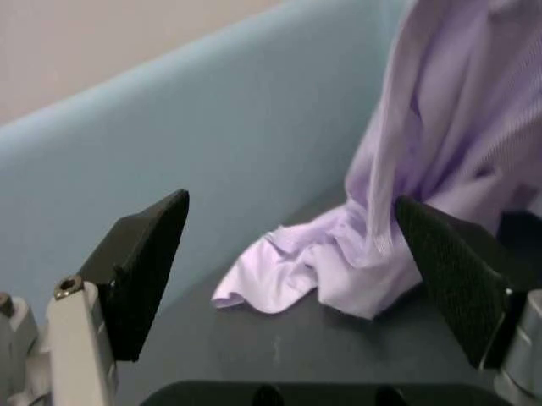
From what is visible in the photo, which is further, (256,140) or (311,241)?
(256,140)

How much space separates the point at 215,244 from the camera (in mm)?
652

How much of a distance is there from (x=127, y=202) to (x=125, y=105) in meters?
0.145

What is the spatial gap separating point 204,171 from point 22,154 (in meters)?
0.317

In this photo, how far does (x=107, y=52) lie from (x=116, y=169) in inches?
7.16

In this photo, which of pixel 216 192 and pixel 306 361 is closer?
pixel 306 361

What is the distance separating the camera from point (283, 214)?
723mm

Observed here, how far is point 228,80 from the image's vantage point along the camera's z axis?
60.8 cm

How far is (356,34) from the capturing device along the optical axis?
2.362 ft

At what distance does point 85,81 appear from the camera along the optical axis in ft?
1.825

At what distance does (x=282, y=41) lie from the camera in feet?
2.101

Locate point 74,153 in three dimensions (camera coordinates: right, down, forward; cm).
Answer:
(-36.2, -7.2, 50.9)

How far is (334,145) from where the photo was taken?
0.760m

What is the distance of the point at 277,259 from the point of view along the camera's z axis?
0.516m

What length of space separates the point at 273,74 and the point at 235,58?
0.311 feet

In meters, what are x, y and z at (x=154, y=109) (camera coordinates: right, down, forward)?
(-0.230, -0.145, 0.554)
